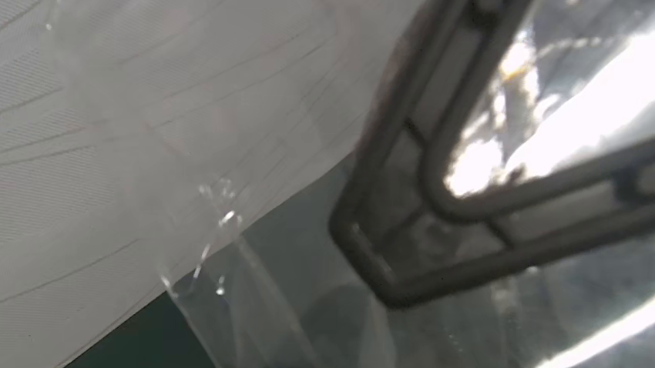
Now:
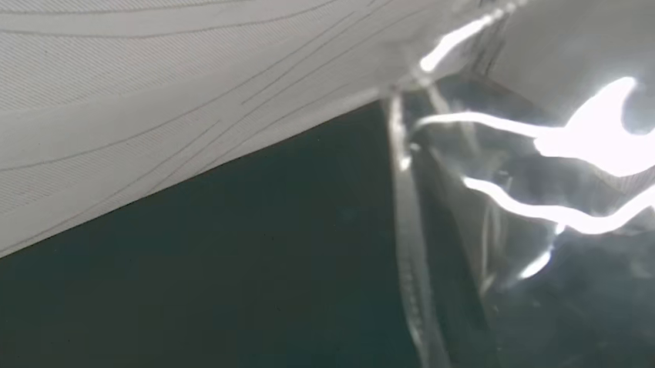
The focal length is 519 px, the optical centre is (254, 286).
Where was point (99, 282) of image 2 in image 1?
[166, 353]
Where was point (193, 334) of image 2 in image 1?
out of view
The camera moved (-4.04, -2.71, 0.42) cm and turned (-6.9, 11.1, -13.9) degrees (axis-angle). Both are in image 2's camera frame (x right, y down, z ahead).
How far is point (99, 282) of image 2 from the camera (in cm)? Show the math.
Match in image 1: (166, 353)
Lens distortion: small
With the camera's turn undone = (166, 353) rotated by (6.9, -11.1, 13.9) degrees = (53, 256)
Parallax in x = 53 - 99 = -46 px
Pixels from centre = 53 - 254 = -201 px
Depth = (focal length × move right - pixels from centre × move ahead) / parallax = (519 × (-4.04) - (-201) × 0.42) / (-46) = (-2096.76 - (-84.42)) / (-46) = -2012.34 / (-46) = 43.7 cm
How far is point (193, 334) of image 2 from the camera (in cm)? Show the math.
Match in image 1: out of view, so can't triangulate
Estimated depth ≈ 41.0 cm
